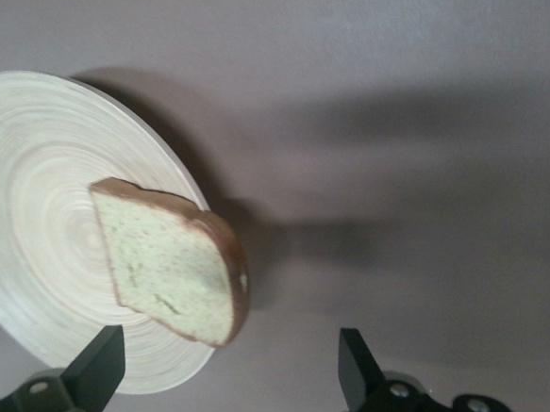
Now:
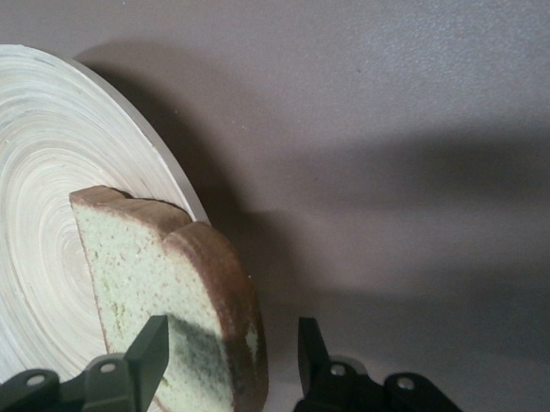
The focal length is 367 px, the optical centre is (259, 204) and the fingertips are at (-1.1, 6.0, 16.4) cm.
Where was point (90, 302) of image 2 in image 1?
[94, 264]
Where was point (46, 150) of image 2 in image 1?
[58, 147]
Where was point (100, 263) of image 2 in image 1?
[118, 236]
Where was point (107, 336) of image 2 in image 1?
[118, 287]
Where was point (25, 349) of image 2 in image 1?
[29, 305]
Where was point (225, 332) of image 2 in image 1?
[229, 275]
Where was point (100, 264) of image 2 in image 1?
[118, 236]
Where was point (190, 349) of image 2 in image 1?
[201, 287]
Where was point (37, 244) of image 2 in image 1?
[41, 220]
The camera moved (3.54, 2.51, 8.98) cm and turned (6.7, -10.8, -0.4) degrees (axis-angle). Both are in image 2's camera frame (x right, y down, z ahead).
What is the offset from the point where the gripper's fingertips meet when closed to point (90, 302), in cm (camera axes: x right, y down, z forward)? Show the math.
In image 1: (94, 264)
Lens distortion: small
Without the rotation = (94, 264) rotated by (-6.7, 10.8, 0.4) degrees = (168, 303)
Disparity in x = 168 - 90 = 78 px
Pixels from centre = 168 - 259 = -91 px
Depth = (focal length * move right - pixels from centre * move ahead) / disparity = (367 * 3.54 - (-91) * 8.98) / 78 = (1299.18 - (-817.18)) / 78 = 2116.36 / 78 = 27.1 cm
Right of the camera ≈ -12.7 cm
Down from the camera ≈ 7.3 cm
Offset = (right, down, depth) - fingertips = (-12.7, 7.3, 27.1) - (-1.1, 6.0, 16.4) = (-11.6, 1.3, 10.7) cm
Would closing now pinch that exact spot? no
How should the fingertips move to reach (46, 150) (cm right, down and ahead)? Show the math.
In image 1: (58, 147)
Lens distortion: small
Without the rotation = (58, 147) rotated by (-6.7, 10.8, 0.4) degrees = (142, 192)
Disparity in x = 142 - 46 = 96 px
Pixels from centre = 142 - 259 = -117 px
Depth = (focal length * move right - pixels from centre * move ahead) / disparity = (367 * 3.54 - (-117) * 8.98) / 96 = (1299.18 - (-1050.66)) / 96 = 2349.84 / 96 = 24.5 cm
Right of the camera ≈ -14.4 cm
Down from the camera ≈ -3.6 cm
Offset = (right, down, depth) - fingertips = (-14.4, -3.6, 24.5) - (-1.1, 6.0, 16.4) = (-13.3, -9.6, 8.1) cm
Would closing now pinch that exact spot? no
